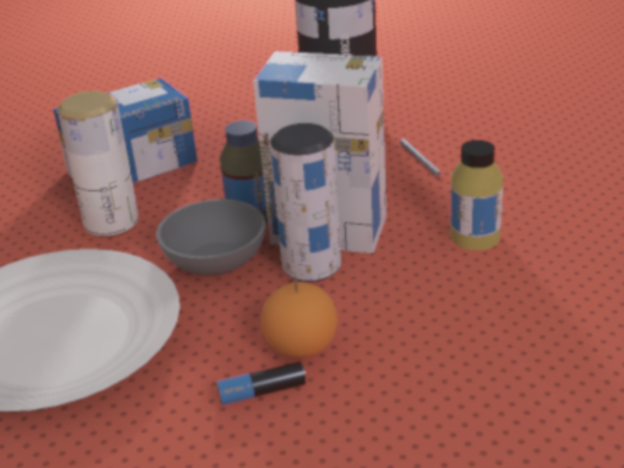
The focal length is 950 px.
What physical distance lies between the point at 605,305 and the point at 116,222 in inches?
17.85

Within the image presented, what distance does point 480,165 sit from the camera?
822 mm

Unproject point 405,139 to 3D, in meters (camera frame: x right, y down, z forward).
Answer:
(0.104, -0.106, 1.052)

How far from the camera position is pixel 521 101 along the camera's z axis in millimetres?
1114

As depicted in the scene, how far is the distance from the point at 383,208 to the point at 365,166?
8.8 cm

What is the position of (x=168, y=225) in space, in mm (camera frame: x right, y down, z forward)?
(-132, -8, 872)

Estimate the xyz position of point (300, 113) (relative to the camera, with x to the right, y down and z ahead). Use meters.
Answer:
(-0.010, -0.102, 0.807)

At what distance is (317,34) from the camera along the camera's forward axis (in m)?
0.992

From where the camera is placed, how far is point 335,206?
809 mm

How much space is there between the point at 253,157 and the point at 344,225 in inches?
4.28

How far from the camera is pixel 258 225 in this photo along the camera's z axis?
34.23 inches

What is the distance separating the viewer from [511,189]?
948 mm

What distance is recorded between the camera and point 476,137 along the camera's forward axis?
41.13 inches

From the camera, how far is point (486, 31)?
1305 mm

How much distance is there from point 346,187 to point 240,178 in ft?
0.367

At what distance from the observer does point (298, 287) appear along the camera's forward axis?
0.739 meters
